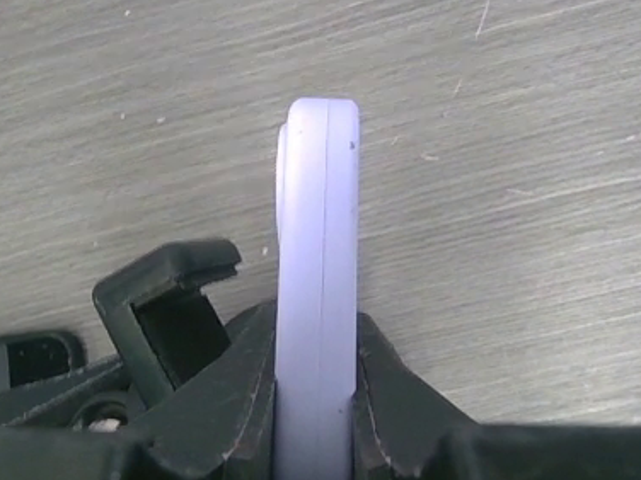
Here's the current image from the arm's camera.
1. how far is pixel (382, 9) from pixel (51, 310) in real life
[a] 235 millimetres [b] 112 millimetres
a
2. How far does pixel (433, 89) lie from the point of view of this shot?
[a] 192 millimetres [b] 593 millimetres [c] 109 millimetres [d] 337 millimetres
d
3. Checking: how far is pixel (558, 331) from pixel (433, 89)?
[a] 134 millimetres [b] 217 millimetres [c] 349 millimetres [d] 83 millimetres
a
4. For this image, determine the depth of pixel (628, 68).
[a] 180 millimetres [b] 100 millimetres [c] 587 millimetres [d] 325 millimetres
d
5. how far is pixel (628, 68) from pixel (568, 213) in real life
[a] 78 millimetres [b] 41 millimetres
a
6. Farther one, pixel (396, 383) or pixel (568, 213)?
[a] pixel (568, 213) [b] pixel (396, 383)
a
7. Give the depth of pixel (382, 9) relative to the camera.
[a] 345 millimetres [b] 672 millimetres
a
